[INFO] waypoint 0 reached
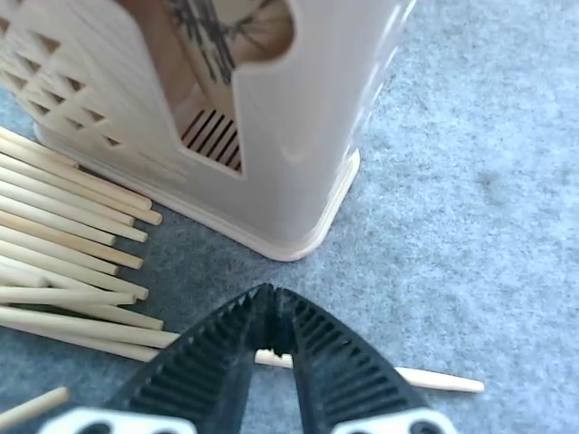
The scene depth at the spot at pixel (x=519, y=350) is 16.3 cm.
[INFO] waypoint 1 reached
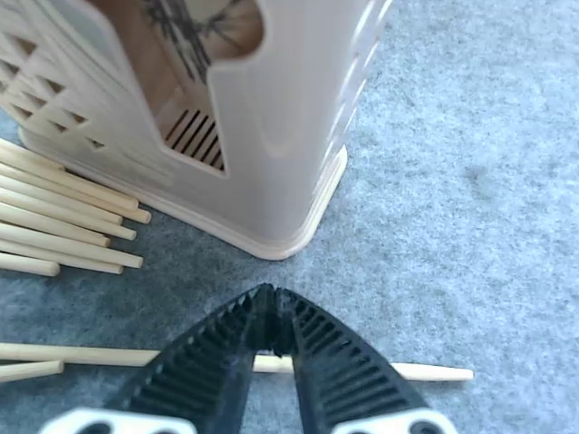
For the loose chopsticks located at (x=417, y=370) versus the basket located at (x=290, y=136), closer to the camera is the basket.
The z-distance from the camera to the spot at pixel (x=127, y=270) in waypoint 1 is 16.7 cm.
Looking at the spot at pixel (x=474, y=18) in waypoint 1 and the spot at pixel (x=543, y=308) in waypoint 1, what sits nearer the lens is the spot at pixel (x=543, y=308) in waypoint 1.
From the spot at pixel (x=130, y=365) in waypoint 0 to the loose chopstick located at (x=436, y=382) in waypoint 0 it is 11.5 cm.
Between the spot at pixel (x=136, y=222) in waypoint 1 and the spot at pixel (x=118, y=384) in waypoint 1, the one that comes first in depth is the spot at pixel (x=118, y=384) in waypoint 1.
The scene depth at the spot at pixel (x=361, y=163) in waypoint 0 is 19.5 cm.
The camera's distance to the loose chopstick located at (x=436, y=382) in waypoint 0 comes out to 15.5 cm.
